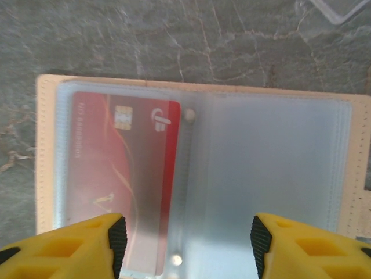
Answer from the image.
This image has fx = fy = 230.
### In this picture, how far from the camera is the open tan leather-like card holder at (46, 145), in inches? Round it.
About 5 in

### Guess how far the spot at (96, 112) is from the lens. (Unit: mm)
About 111 mm

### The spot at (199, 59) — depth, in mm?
About 108 mm

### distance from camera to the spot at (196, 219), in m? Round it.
About 0.11 m

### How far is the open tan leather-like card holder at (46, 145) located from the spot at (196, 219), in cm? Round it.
About 9 cm

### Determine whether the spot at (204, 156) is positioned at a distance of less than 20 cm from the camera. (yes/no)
Yes

